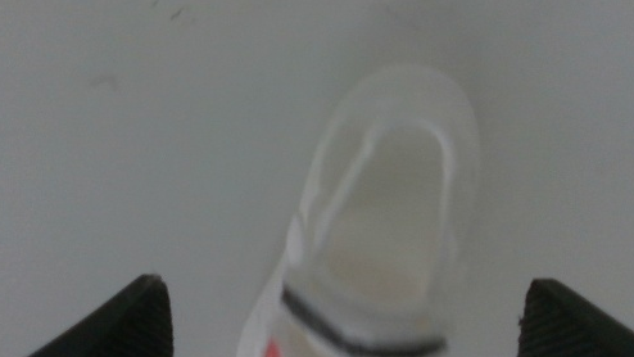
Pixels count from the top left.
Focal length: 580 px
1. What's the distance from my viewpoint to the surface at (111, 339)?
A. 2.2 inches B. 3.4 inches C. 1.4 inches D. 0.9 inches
B
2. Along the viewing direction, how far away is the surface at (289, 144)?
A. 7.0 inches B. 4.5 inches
A
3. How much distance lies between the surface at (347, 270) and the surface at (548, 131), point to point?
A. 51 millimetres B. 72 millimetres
B
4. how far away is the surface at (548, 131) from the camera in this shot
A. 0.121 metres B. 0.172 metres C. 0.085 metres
B
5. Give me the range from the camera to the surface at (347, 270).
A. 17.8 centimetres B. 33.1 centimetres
A
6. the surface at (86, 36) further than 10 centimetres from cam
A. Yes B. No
A
